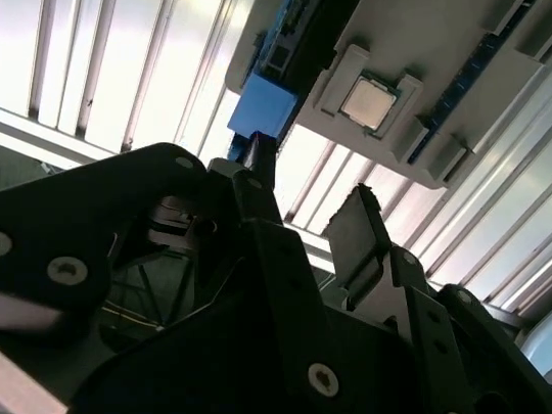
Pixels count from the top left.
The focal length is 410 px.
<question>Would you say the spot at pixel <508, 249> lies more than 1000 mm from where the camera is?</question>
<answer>no</answer>
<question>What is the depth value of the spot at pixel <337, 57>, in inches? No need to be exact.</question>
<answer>12 in</answer>
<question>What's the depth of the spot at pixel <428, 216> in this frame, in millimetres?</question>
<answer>382 mm</answer>
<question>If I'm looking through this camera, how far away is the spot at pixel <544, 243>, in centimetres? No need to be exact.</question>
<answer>39 cm</answer>
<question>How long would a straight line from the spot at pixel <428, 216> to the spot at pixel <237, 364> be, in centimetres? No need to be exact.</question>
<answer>35 cm</answer>
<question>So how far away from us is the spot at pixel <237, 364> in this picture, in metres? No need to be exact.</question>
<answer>0.07 m</answer>
